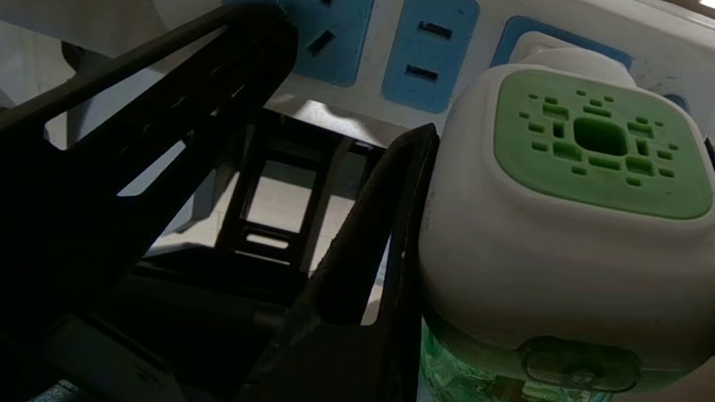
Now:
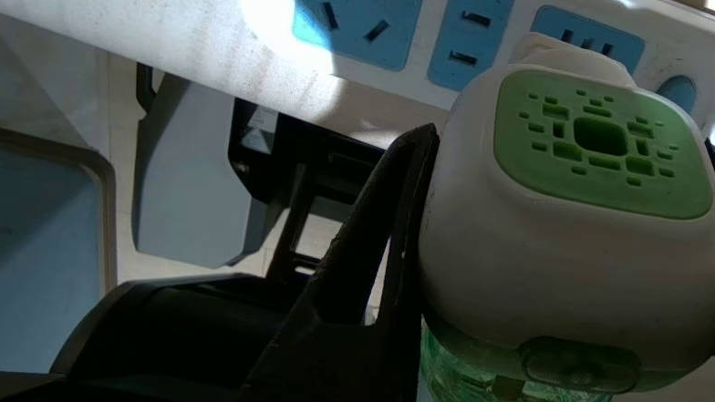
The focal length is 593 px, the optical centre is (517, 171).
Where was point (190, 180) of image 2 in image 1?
hidden
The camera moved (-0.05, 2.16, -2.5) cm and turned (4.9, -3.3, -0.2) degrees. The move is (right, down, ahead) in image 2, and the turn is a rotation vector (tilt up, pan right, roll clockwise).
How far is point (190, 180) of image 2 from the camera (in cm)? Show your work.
Match in image 1: hidden, so can't triangulate
Estimated depth ≈ 81.1 cm
